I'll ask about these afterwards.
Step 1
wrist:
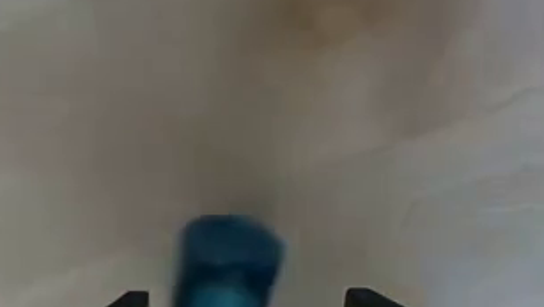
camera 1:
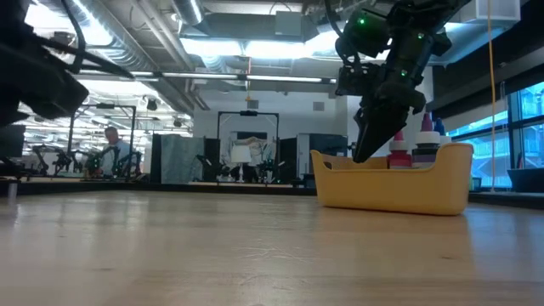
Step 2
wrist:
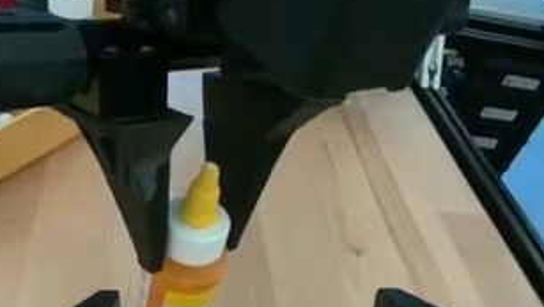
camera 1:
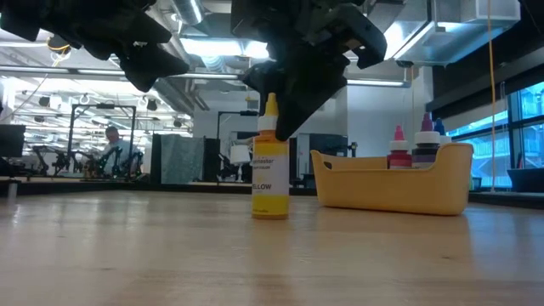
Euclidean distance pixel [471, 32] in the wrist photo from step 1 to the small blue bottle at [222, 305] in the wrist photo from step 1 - 0.064m
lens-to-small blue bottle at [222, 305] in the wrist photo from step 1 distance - 0.096m
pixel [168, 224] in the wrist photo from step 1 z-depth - 0.110m
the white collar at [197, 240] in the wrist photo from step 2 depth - 0.220m
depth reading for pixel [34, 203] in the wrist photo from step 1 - 0.103m
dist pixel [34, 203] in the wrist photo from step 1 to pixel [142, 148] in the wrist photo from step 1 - 0.024m
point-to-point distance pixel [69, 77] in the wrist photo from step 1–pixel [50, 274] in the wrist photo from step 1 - 0.040m
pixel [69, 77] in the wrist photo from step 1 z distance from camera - 0.097m
